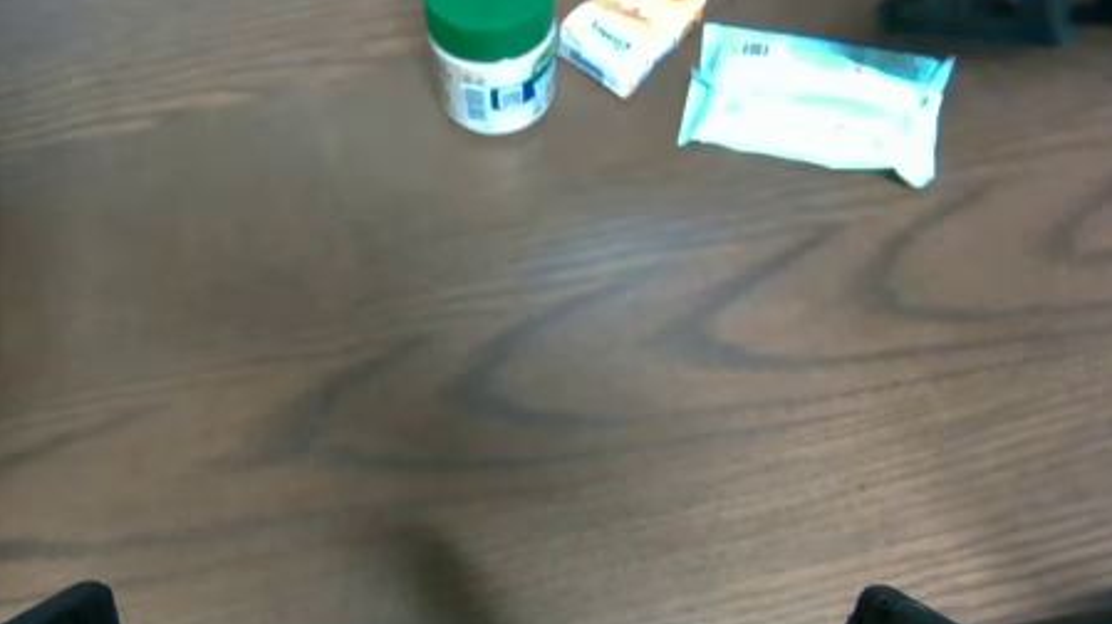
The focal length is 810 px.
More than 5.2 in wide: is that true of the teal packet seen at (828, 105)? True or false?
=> false
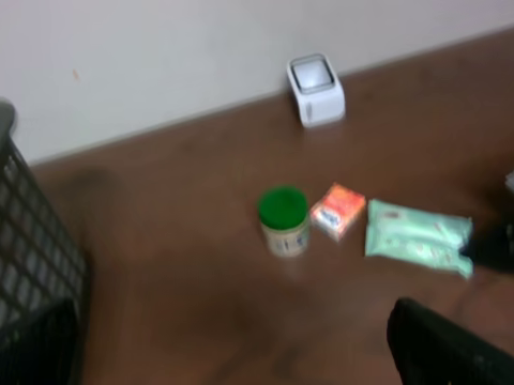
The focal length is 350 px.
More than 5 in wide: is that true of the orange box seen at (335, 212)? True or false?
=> false
